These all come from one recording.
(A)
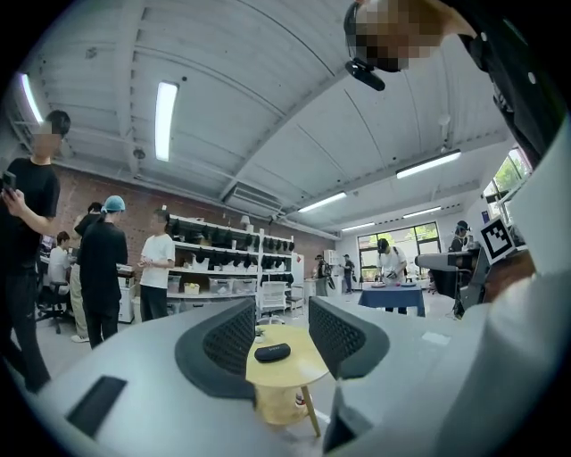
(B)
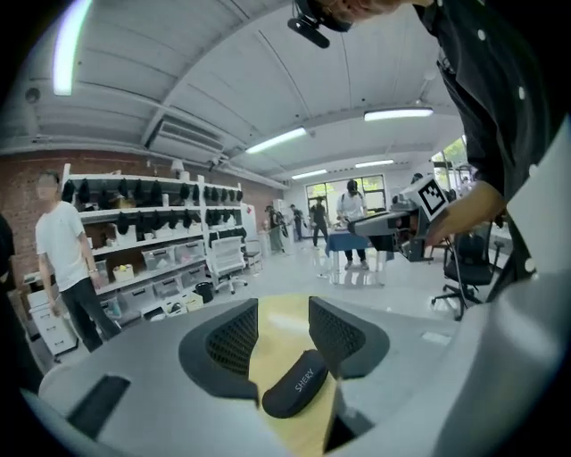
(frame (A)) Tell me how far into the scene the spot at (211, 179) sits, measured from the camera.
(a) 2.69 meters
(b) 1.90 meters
(a) 2.69 meters
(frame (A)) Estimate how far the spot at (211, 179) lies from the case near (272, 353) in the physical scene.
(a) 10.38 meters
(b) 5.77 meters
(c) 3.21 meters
(c) 3.21 meters
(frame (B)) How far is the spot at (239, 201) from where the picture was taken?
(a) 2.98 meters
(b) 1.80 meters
(a) 2.98 meters
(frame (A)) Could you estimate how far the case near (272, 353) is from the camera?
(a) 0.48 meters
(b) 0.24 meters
(a) 0.48 meters
